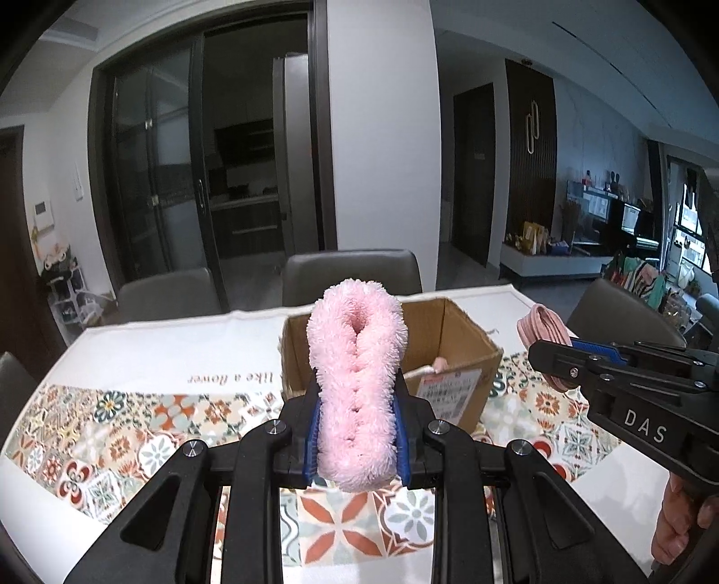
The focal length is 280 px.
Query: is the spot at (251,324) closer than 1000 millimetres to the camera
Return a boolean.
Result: True
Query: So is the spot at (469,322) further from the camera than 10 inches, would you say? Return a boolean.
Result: True
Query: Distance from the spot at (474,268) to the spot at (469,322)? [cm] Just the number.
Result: 276.1
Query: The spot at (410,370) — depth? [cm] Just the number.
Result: 43.3
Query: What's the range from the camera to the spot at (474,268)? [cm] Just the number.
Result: 280.5
